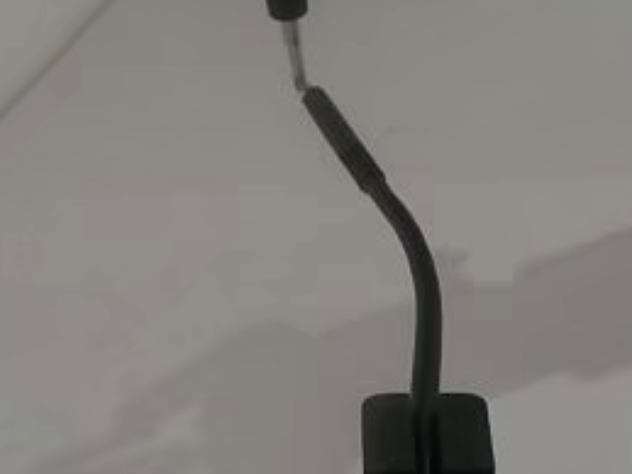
Relative to the spot at 259,304, how far back does the spot at 98,125 sit (centimeters)?
19.2
Depth comparison between the spot at 176,47 and the spot at 418,196: which is farther?
spot at 176,47
how far away is the spot at 538,436 from the camera in this shot
[centimeters]
29.0
Next: the spot at 452,318 or the spot at 516,76, which is closer to the camera?
spot at 452,318
Find the distance between the spot at 418,196 and the spot at 98,125. [centimeters]
24.7
